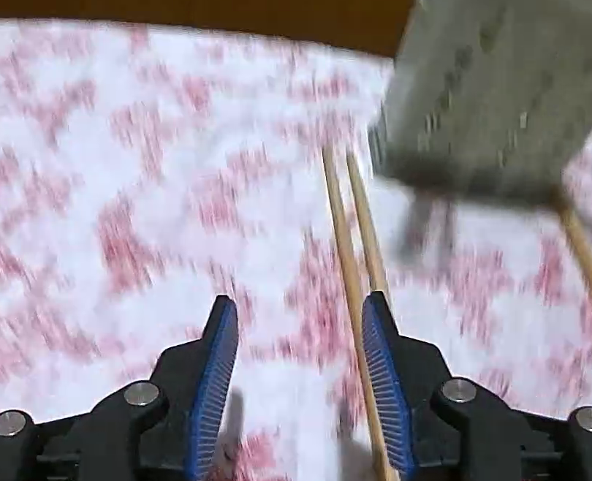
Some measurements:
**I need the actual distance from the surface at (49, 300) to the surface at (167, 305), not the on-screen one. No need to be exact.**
0.05 metres

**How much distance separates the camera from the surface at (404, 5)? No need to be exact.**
1.28 metres

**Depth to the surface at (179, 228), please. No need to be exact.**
0.22 metres

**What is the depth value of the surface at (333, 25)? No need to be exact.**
1.35 metres

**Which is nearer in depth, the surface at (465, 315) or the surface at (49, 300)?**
the surface at (49, 300)

